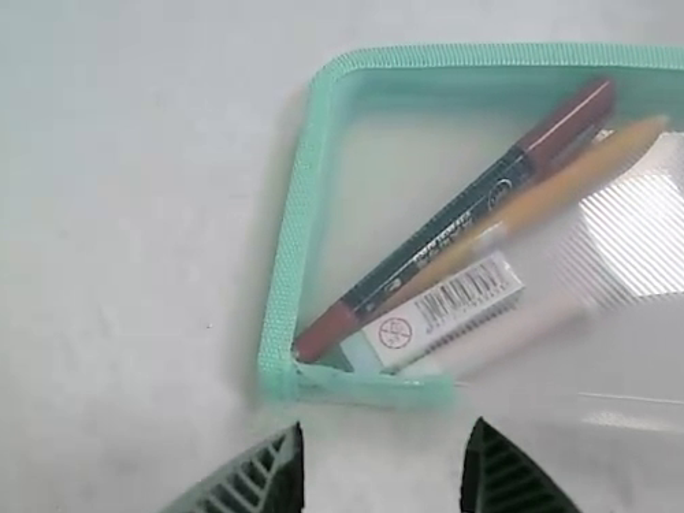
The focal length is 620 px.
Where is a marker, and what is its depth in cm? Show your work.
Pixel: (531, 158)
Edge pixels: (294, 352), (614, 90)
Apparent span = √((614 − 294)² + (352 − 90)²) = 414 px
Real span ≈ 14.3 cm
Depth = focal length × real span ÷ apparent span = 620 × 14.3 ÷ 414 = 21.4 cm
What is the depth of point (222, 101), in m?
0.24
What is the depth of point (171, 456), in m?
0.21
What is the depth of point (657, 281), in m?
0.20
